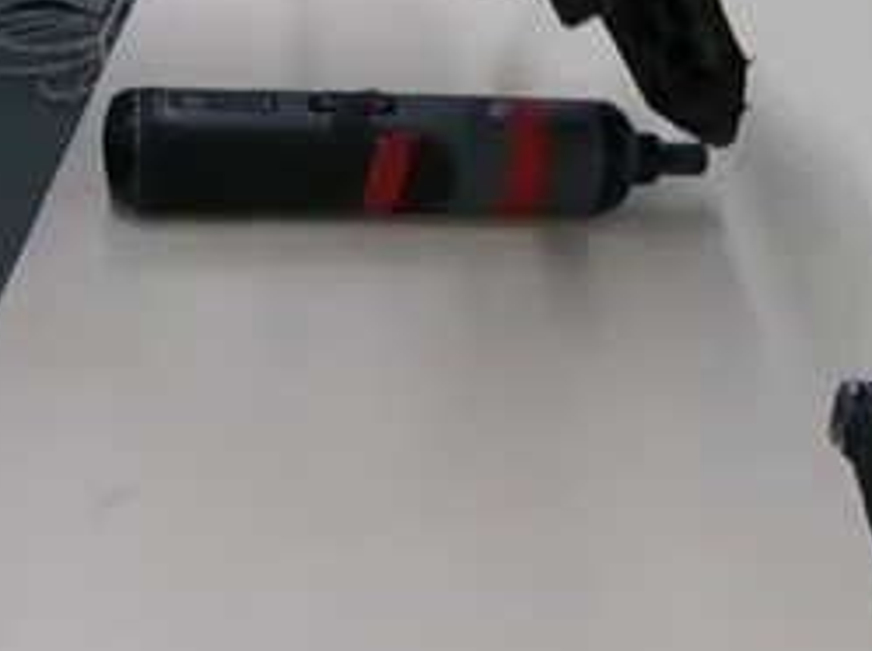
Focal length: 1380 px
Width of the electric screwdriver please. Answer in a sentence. The estimated width of the electric screwdriver is 3.4 cm.
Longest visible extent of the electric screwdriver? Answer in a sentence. From one end to the other, the electric screwdriver is roughly 17.6 cm.
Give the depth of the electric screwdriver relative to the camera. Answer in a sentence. Looking through the camera, the electric screwdriver is about 38.5 cm away.
